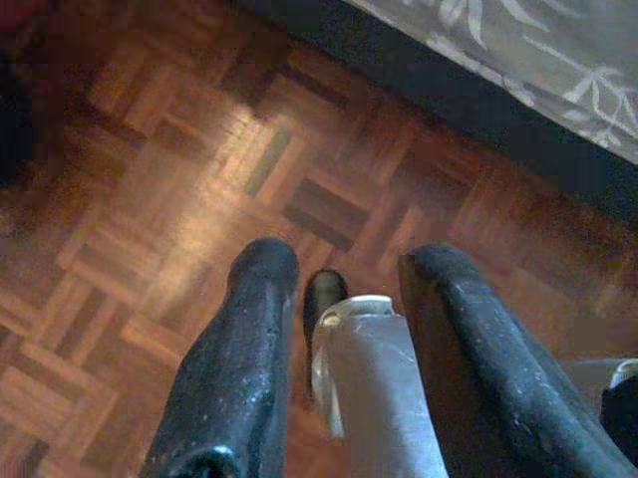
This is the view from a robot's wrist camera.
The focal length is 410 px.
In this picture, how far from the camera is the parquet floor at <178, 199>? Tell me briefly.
I'd say 644mm.

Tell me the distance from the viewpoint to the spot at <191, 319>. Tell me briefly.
Maybe 637mm.

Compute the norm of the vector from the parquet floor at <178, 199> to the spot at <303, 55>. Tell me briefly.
Roughly 303mm.

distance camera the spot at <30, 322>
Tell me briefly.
About 642mm from the camera.

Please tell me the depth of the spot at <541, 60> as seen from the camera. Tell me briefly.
Somewhere near 361mm.

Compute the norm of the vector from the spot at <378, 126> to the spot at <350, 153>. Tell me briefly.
The distance is about 62mm.

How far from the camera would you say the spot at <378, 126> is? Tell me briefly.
The spot at <378, 126> sits about 649mm away.

